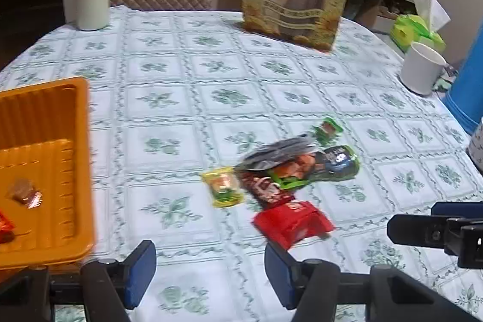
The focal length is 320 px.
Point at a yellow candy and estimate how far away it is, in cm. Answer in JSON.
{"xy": [222, 188], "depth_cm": 31.1}
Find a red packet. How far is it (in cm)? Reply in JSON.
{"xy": [290, 222], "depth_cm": 27.6}
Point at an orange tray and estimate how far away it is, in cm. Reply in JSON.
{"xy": [79, 139], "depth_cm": 26.1}
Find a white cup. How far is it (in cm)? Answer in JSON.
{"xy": [425, 66], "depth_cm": 47.7}
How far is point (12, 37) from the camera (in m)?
2.054
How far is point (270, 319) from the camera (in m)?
0.237
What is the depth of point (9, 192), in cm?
28.7
